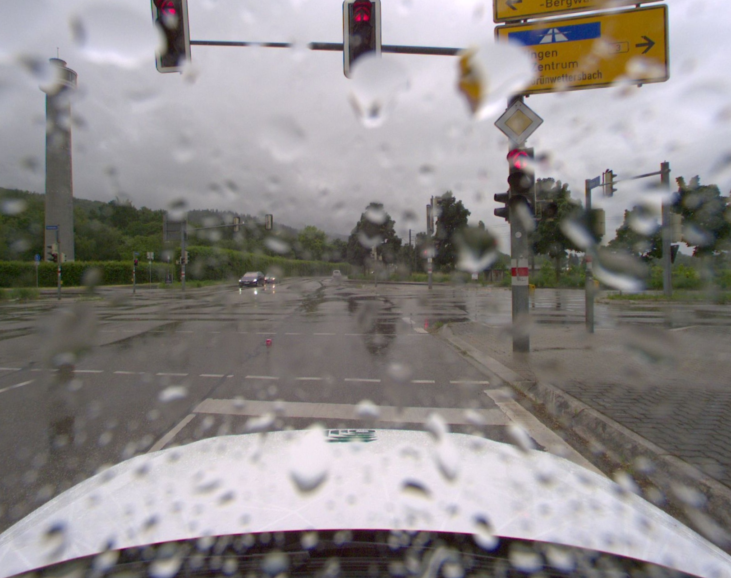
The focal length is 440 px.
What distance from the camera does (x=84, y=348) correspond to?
8.42m

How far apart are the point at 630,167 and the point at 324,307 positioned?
11.4m

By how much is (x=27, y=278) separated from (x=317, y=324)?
4440 centimetres

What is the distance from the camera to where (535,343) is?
815cm

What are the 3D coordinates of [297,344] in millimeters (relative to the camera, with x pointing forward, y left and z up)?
(8791, 1401, -1076)

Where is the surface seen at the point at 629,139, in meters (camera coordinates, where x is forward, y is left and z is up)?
(7.45, -4.33, 2.46)

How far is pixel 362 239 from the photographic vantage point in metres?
52.8

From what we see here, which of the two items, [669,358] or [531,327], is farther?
[531,327]

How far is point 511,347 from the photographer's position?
7.98 meters

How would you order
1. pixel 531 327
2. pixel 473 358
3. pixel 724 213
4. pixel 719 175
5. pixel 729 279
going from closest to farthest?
pixel 473 358
pixel 719 175
pixel 531 327
pixel 724 213
pixel 729 279

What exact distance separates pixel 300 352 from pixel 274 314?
6.53 m

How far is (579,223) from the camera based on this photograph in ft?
131

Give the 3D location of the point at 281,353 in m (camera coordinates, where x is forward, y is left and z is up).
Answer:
(7.70, 1.51, -1.11)

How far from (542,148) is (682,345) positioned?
446 centimetres

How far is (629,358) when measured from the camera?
734cm

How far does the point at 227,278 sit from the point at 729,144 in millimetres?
50352

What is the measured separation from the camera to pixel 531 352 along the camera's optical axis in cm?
767

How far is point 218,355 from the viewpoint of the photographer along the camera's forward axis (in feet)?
24.6

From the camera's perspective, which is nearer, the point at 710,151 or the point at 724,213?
the point at 710,151

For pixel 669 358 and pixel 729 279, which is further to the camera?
pixel 729 279

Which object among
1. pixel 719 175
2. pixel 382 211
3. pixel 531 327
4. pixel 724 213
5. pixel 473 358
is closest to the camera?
pixel 473 358

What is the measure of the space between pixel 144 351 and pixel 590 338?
343 inches

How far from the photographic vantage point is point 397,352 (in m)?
7.75
